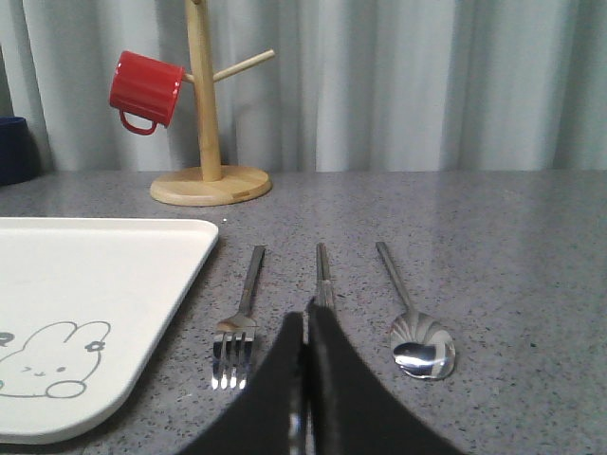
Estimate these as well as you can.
Question: Dragging the mouse pointer from the silver spoon at [422, 346] to the slim utensil handle at [260, 250] in this image, which way would it move, right or left?
Answer: Left.

Question: To stack the silver spoon at [422, 346] on top of the slim utensil handle at [260, 250], which way across the picture must the silver spoon at [422, 346] be moved, left or right?
Answer: Left.

Question: If the gripper pushed the fork at [234, 336] sideways away from itself, which way would the fork at [234, 336] slide, right or left, from the camera's view?
Answer: Left.

